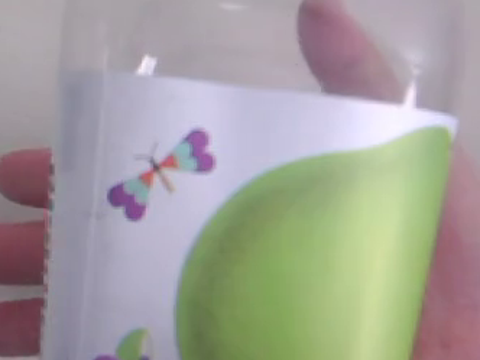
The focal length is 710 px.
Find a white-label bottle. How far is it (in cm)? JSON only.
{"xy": [258, 122], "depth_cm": 9.3}
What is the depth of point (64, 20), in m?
0.272
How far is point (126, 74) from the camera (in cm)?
9.5
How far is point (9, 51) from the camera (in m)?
0.271
